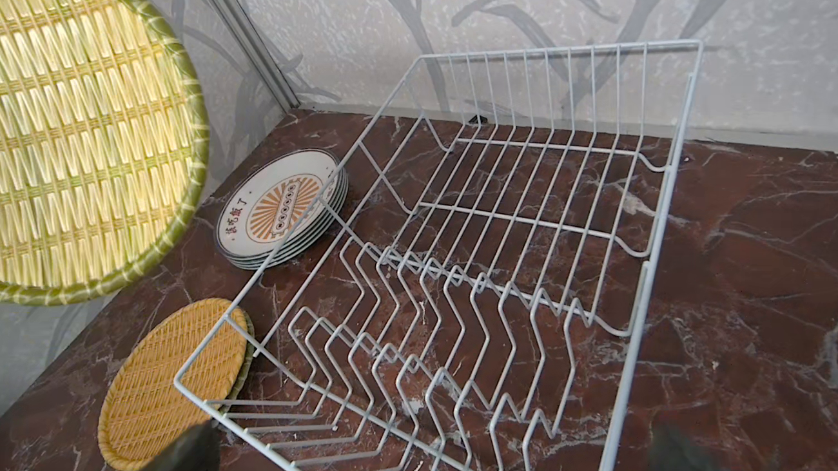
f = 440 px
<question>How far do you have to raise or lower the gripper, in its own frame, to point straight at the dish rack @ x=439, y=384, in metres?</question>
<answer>It's 0.240 metres down in the gripper's frame.</answer>
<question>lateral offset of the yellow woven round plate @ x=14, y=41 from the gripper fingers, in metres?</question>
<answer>Roughly 0.224 metres left.</answer>
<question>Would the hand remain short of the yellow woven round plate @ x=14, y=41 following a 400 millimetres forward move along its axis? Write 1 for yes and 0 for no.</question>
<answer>0</answer>
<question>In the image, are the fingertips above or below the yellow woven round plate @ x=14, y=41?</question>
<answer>In the image, the fingertips are below the yellow woven round plate @ x=14, y=41.</answer>
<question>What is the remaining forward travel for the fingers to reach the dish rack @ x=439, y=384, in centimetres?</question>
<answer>22.7 centimetres.</answer>
